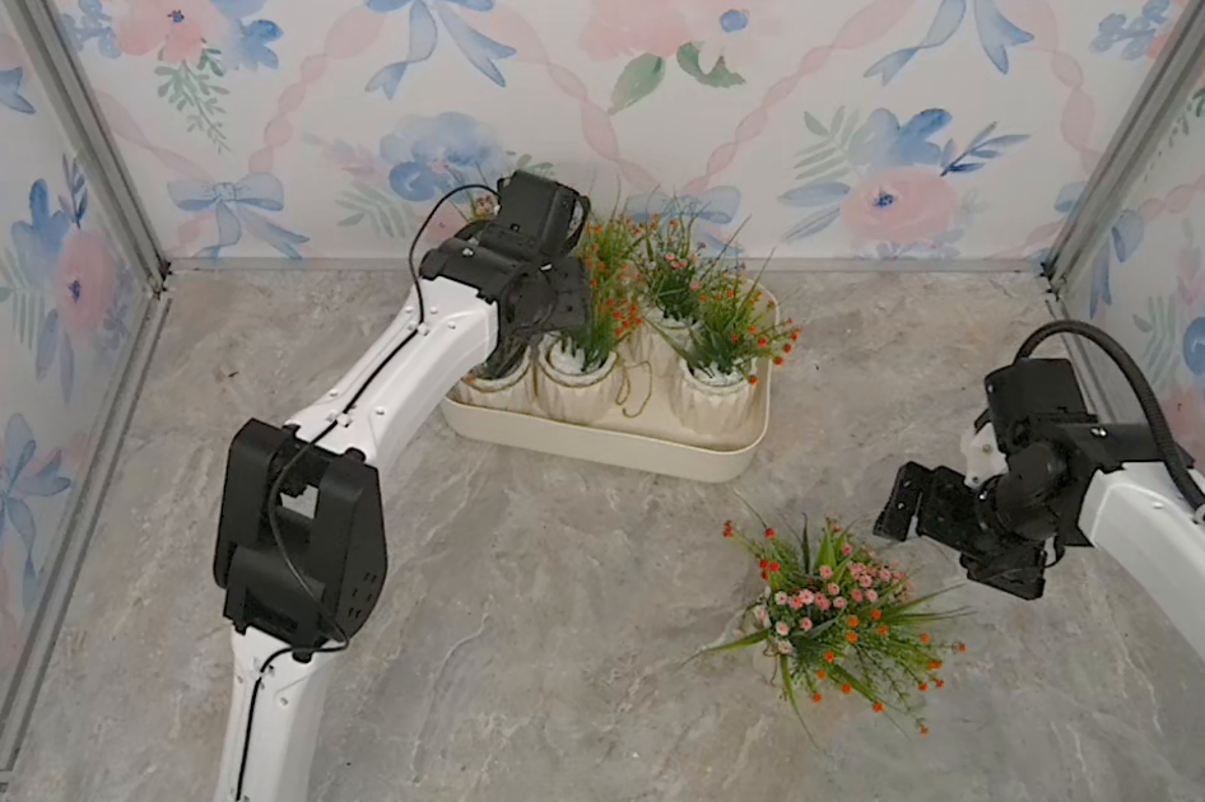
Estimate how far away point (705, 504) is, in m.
1.015
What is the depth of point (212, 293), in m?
1.217
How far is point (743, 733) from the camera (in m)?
0.865
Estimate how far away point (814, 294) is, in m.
1.217
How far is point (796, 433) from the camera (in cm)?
108.4
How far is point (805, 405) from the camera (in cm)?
109.9
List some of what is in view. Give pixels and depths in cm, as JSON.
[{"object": "centre small potted gypsophila", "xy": [670, 266], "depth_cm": 103.6}, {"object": "large pink flowered potted plant", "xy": [840, 619], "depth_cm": 76.3}, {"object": "front left potted gypsophila", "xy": [734, 320], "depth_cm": 98.3}]
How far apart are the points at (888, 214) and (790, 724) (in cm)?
65.7
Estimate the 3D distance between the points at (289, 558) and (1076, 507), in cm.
50.2
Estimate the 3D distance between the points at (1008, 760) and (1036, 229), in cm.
69.6
